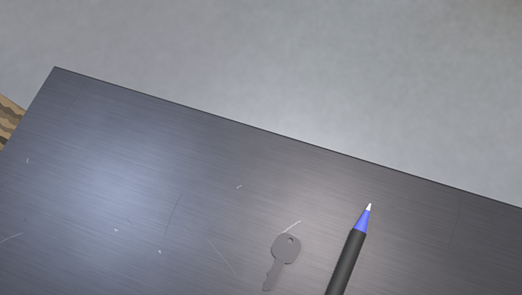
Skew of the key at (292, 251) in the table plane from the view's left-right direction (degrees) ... 60
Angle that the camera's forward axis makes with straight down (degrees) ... 20
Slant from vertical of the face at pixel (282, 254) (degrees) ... 90
